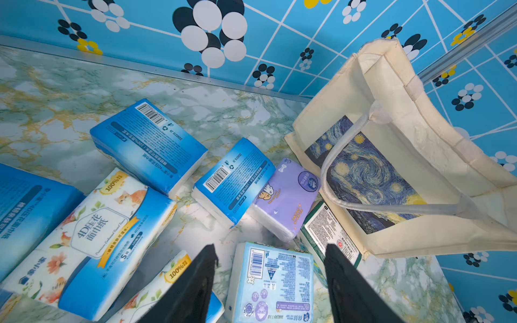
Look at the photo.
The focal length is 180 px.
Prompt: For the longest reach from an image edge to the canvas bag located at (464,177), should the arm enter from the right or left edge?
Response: Left

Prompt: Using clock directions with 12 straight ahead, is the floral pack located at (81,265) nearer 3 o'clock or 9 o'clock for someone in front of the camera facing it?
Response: 3 o'clock

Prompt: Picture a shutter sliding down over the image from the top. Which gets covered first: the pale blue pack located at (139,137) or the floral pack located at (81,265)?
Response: The pale blue pack

